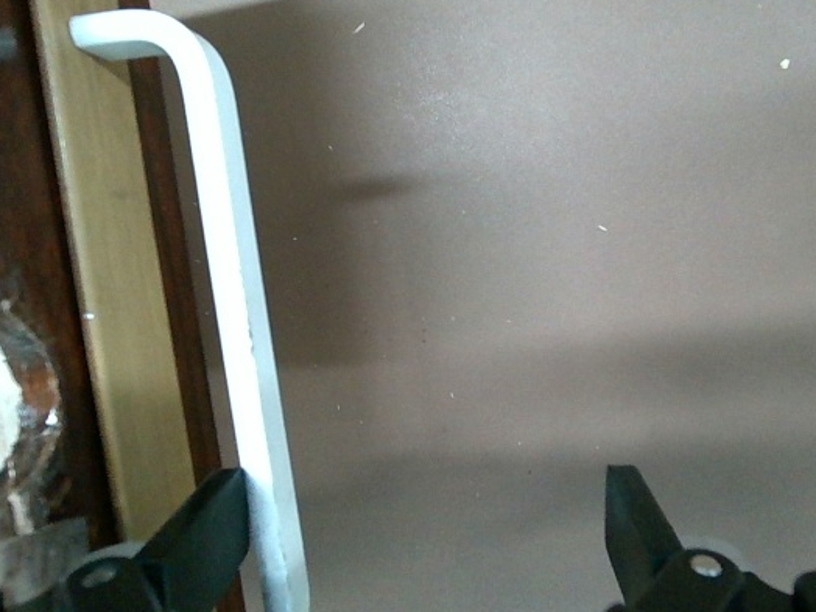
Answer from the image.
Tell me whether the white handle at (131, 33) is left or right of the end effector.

I'm going with left.

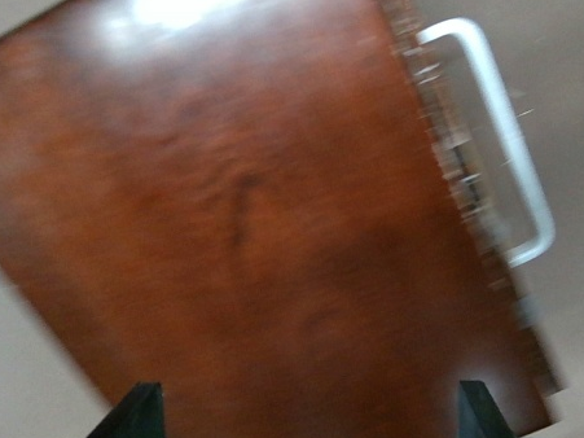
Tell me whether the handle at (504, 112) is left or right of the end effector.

I'm going with right.

